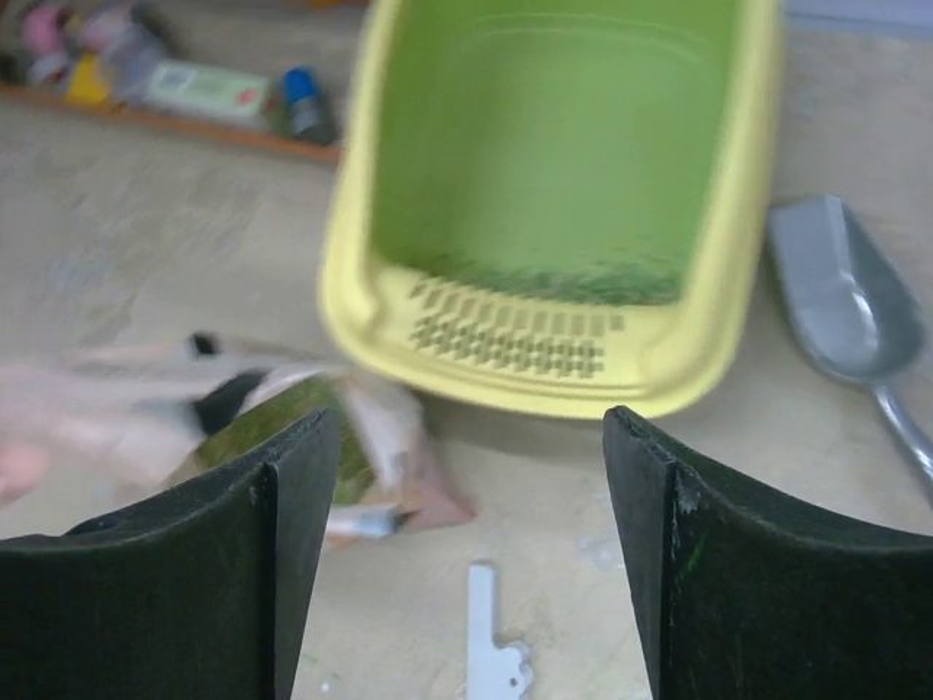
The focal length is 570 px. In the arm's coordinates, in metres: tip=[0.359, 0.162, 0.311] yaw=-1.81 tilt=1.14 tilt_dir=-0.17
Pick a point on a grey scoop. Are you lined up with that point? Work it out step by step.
Grey scoop: at (838, 299)
Going straight down, the gripper lands at: (538, 472)
Error right in the picture ~ 0.228 m
Error up in the picture ~ 0.124 m
Picture right, in the arm's axes = (cos(yaw), sin(yaw)) = (cos(-1.81), sin(-1.81)) = (-0.237, -0.972)
Picture up, in the arm's axes = (-sin(yaw), cos(yaw)) = (0.972, -0.237)
Move = error right * picture right + error up * picture up = 0.228 * (-0.237, -0.972) + 0.124 * (0.972, -0.237) = (0.066, -0.251) m
Goal = tip + move = (0.359, 0.162) + (0.066, -0.251) = (0.425, -0.089) m
Distance to move = sqrt(0.066**2 + (-0.251)**2) = 0.260 m
Lined up (within 0.02 m)? 0.260 >= 0.02, so no
